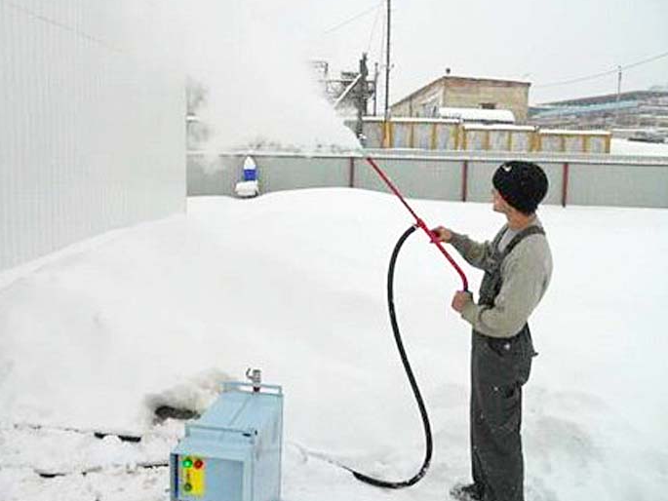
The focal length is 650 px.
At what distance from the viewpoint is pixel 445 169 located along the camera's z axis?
1733 cm

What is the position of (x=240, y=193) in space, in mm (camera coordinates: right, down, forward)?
(-2364, -1442, 16343)

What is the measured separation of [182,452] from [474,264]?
1669 millimetres

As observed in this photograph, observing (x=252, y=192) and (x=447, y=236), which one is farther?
(x=252, y=192)

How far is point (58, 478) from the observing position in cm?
301

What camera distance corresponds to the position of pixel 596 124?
2298 centimetres

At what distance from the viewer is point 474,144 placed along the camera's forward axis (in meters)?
22.8

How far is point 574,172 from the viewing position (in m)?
17.1

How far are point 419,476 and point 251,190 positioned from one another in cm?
1378

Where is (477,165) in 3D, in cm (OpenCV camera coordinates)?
(380, -226, 1727)

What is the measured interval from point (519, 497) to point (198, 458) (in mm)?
1388

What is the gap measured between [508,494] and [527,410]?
1.32 meters

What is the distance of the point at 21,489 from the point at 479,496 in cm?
210

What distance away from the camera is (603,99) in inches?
777

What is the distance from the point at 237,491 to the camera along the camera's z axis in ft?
7.04

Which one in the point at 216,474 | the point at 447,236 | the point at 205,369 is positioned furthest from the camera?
the point at 205,369

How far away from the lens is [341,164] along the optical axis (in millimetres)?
17514

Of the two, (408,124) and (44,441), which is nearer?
(44,441)

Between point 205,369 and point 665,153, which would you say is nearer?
point 205,369

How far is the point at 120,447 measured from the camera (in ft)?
10.7

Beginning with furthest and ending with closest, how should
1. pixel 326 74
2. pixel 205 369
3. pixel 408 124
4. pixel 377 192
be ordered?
1. pixel 408 124
2. pixel 377 192
3. pixel 326 74
4. pixel 205 369

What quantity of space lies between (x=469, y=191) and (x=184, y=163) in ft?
33.7

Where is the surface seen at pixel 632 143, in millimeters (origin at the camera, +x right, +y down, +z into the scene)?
(10646, -3811, 23321)
